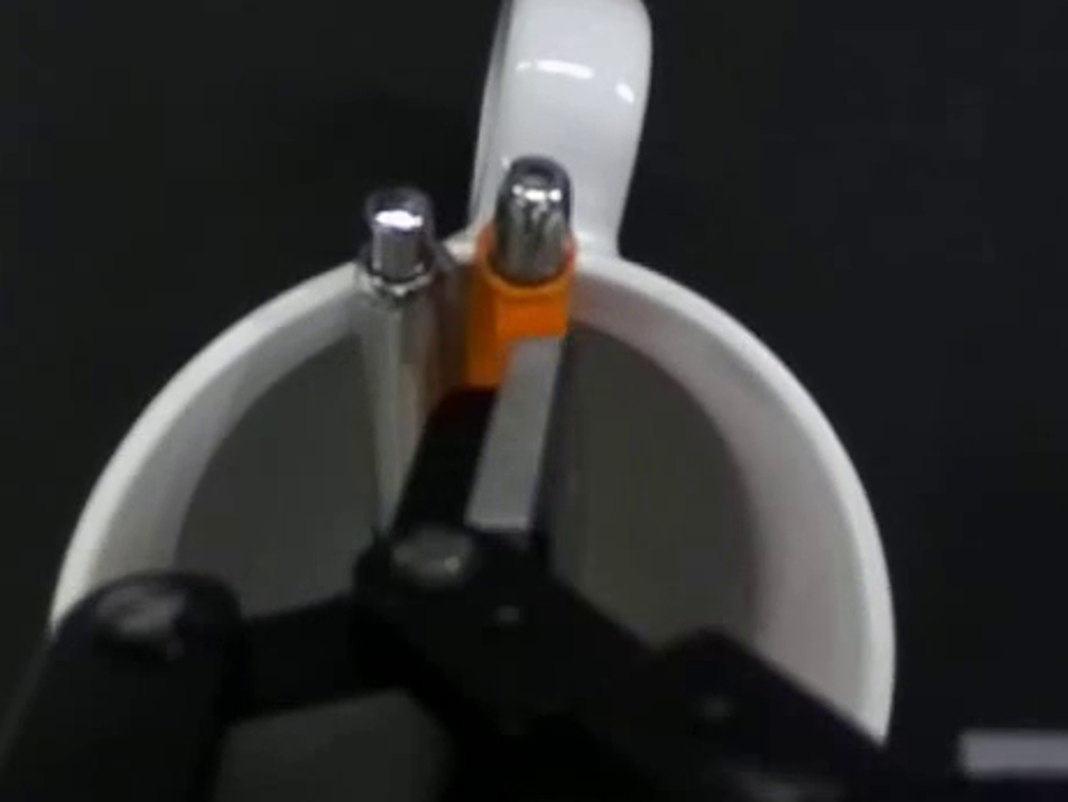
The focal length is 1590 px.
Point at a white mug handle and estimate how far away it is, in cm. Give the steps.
Position in the image: (564, 107)
Edge pixels: (485, 89), (643, 122)
Size in pixels = √((643 − 485)² + (122 − 89)²) = 161 px
True size ≈ 1.9 cm
Depth = focal length × true size ÷ size in pixels = 1590 × 1.9 ÷ 161 = 18.8 cm
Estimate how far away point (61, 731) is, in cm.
9.5
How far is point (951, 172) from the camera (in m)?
0.28
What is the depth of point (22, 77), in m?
0.25
